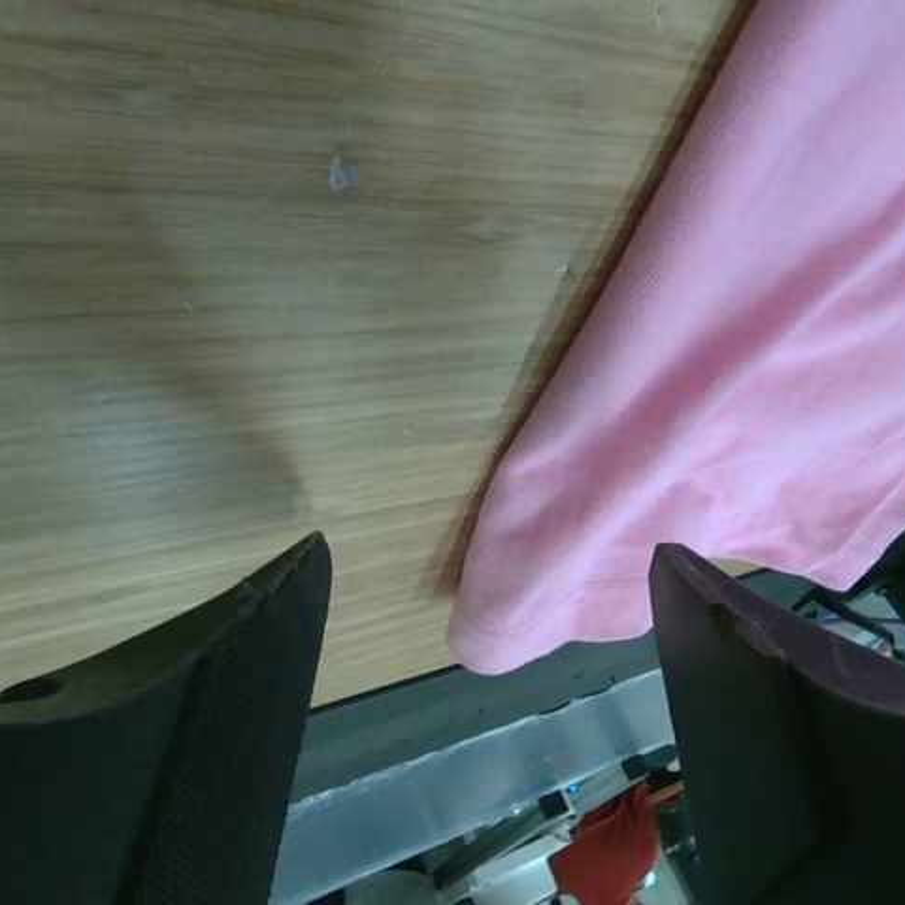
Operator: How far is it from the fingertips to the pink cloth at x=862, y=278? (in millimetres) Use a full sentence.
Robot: The distance from the fingertips to the pink cloth at x=862, y=278 is 94mm.
